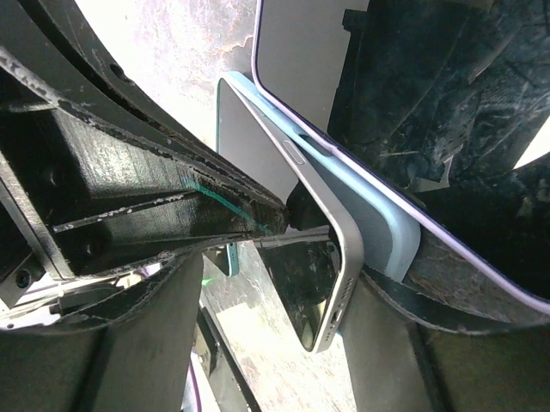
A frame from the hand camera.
Estimate how far the light blue case at <390, 233> sits to the left or right of the gripper tips.
=> right by 3.6cm
Estimate how far the phone at <417, 92> sits to the left or right of the gripper tips.
=> right by 3.7cm
